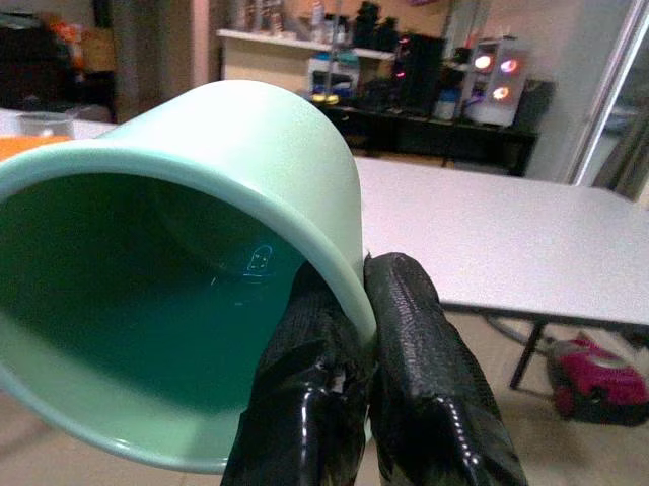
Q1. Estimate depth: the spot at pixel (94, 403).
A1. about 9.4 cm

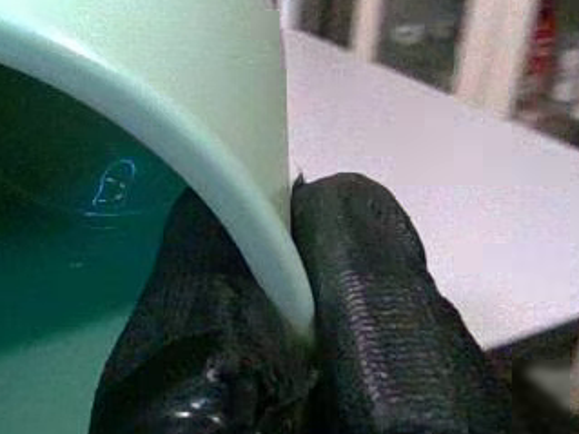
Q2. Estimate depth: the spot at pixel (60, 182).
A2. about 13.7 cm

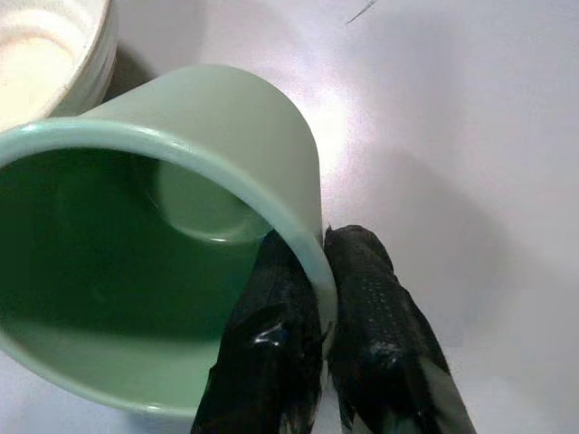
Q3. Estimate depth: the spot at pixel (196, 158).
A3. about 6.1 cm

